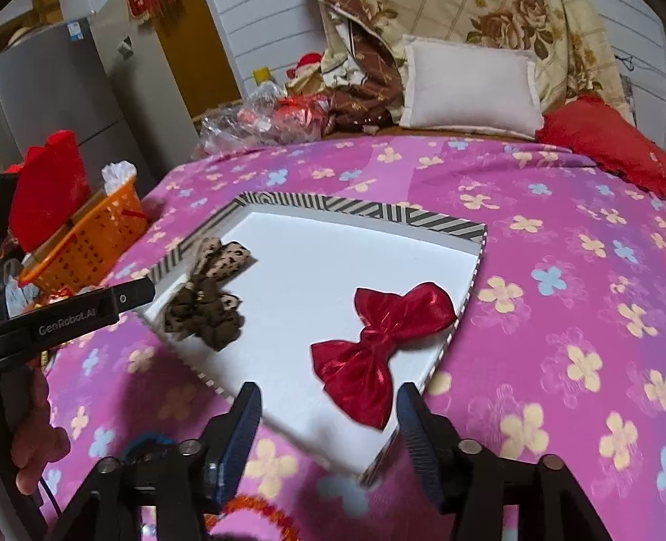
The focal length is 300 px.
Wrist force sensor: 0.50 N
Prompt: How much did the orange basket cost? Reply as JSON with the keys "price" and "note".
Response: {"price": null, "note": "The photo can't show what the basket cost."}

Prompt: For this photo, is the leopard bow at 206,304 or the spot at 283,123 closer to the camera?
Response: The leopard bow at 206,304

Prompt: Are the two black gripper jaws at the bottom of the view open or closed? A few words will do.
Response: Open, spread apart

Prompt: By how much does the camera's distance to the tray at 423,223 exceed its distance to the spot at 491,479? Don't use digits.
Response: Twenty-three centimetres

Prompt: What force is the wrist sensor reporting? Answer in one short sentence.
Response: The wrist force sensor reads 0.50 N.

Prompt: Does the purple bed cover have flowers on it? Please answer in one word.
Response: Yes

